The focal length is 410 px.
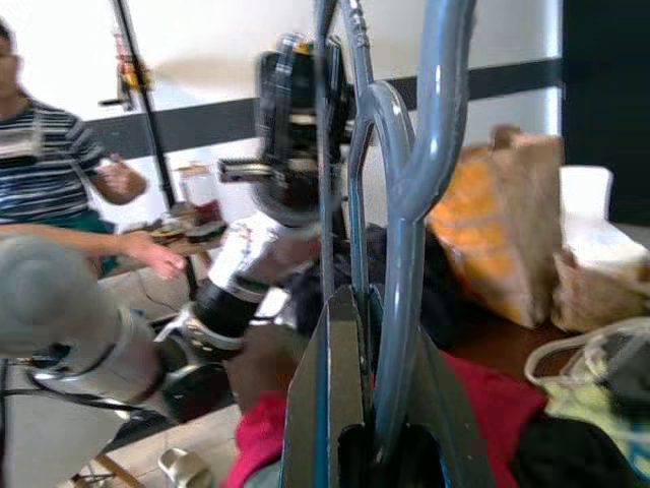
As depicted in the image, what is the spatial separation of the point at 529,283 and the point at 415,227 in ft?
2.06

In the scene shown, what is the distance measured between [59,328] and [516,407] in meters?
0.36

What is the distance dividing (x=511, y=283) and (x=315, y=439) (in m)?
0.64

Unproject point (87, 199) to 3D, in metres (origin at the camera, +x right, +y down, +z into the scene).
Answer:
(-0.767, -0.137, 1.329)

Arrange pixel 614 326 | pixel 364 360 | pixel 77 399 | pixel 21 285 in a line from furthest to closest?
pixel 614 326 → pixel 77 399 → pixel 21 285 → pixel 364 360

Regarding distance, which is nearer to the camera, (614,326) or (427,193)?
(427,193)

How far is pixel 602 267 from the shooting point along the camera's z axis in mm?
549

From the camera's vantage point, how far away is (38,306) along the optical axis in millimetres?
248

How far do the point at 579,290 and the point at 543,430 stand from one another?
310mm

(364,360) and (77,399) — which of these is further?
(77,399)

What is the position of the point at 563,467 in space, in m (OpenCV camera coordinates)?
(0.177, 0.166, 0.305)

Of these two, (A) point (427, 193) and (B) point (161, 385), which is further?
(B) point (161, 385)

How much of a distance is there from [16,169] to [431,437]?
4.822 feet

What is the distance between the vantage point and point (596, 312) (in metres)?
0.57

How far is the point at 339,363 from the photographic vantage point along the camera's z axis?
0.240 ft

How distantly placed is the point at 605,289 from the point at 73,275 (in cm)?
62.1

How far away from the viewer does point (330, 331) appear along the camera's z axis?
0.08m

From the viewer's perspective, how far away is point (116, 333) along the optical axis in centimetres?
30.8

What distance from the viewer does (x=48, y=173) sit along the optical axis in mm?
1228

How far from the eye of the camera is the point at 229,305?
1.202 ft

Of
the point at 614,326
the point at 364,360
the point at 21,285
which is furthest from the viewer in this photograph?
the point at 614,326

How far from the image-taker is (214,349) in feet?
1.24

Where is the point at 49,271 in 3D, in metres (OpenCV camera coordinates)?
(-0.168, 0.018, 0.251)
